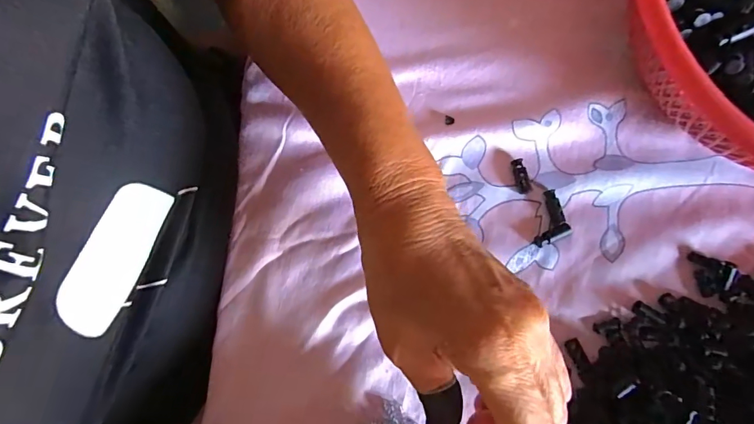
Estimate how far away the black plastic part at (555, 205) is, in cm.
30.4
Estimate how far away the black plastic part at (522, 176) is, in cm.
30.8
